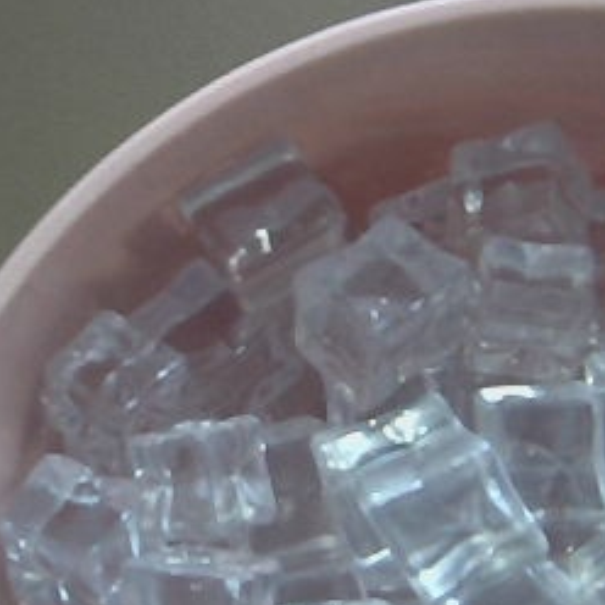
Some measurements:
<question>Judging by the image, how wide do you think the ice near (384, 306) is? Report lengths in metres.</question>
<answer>0.032m</answer>
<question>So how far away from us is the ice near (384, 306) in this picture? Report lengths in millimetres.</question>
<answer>198mm</answer>
